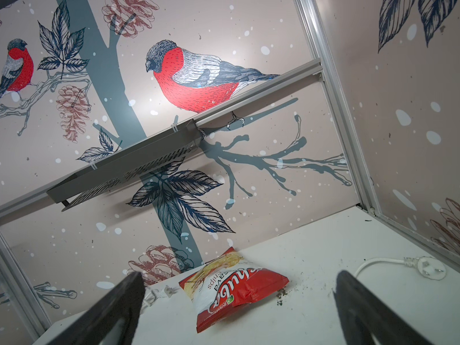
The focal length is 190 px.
Operator: From the wrist camera, does the red snack bag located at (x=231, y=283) show up left or right of the gripper?
Robot: left
Operator: Would moving the gripper 9 centimetres in its pointing direction leave it still before the red snack bag?
Robot: yes
Operator: In the gripper frame, what's the up/down move from the current aim to the red snack bag, in centimeters? No need to be exact. Spell it out.
Robot: twenty-nine centimetres down
